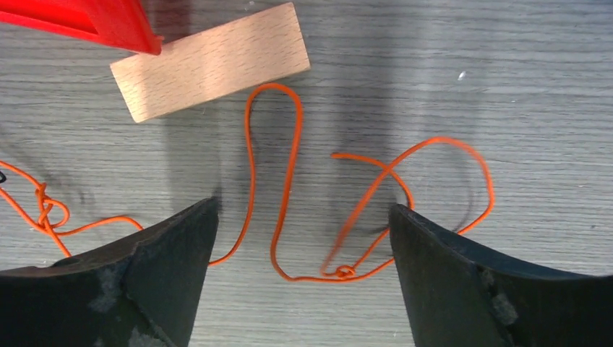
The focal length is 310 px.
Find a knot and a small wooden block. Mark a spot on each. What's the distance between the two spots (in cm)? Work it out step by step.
Knot: pixel (345, 271), depth: about 16.3 cm
Small wooden block: pixel (248, 52), depth: about 11.7 cm
Difference in the image plane: about 10.5 cm
Depth difference = 16.3 - 11.7 = 4.6 cm
Straight-line distance = sqrt(difference in the image plane^2 + depth difference^2) = sqrt(10.5^2 + 4.6^2) = 11.5 cm
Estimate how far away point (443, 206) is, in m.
0.151
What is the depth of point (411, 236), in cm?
11.7
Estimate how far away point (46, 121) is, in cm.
14.1
